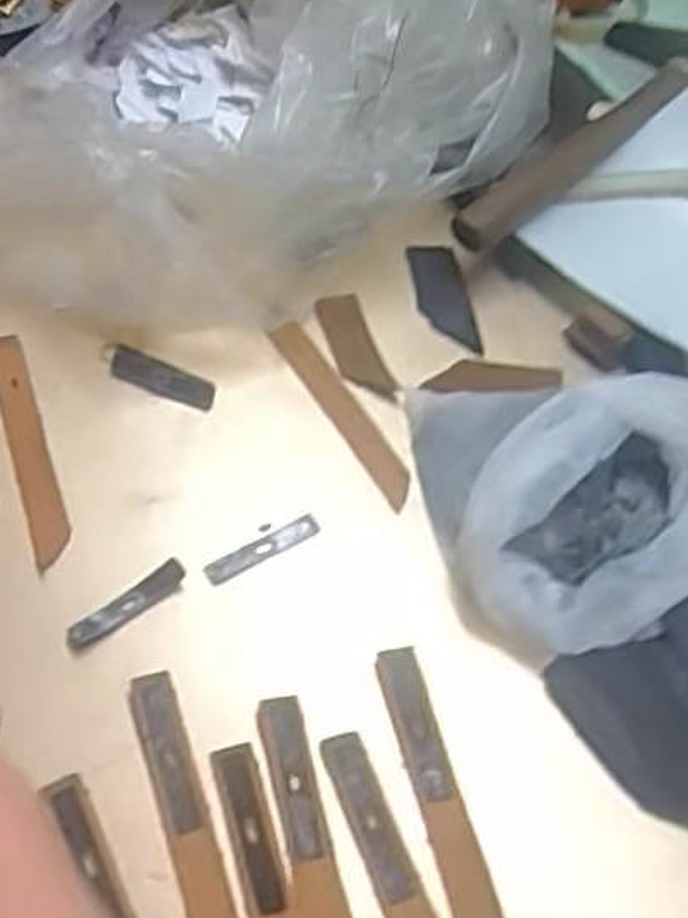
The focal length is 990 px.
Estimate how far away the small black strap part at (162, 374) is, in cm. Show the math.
Endpoints: (110, 356), (214, 402)
Physical span: about 5.6 cm
Span in the image = sqrt((214 - 110)^2 + (402 - 356)^2) = 114 px
Distance = focal length * physical span / span in the image = 990 * 5.6 / 114 = 48.6 cm
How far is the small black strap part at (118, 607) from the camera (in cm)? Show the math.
Endpoints: (67, 648), (185, 568)
Physical span: about 5.8 cm
Span in the image = sqrt((185 - 67)^2 + (648 - 568)^2) = 143 px
Distance = focal length * physical span / span in the image = 990 * 5.8 / 143 = 40.2 cm
